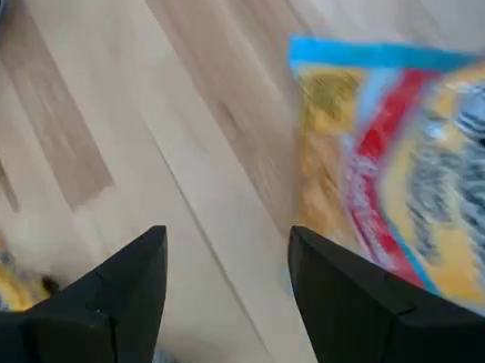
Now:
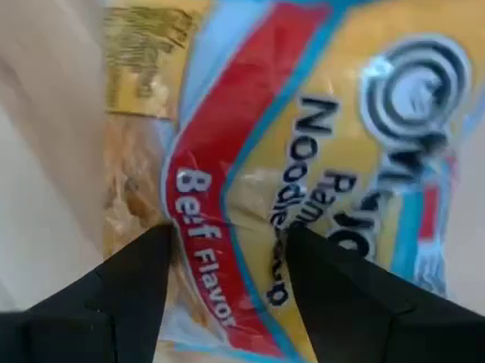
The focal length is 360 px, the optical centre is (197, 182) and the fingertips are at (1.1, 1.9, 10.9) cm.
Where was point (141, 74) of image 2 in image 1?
[327, 110]
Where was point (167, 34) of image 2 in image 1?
[342, 90]
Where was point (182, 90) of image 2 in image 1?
[356, 117]
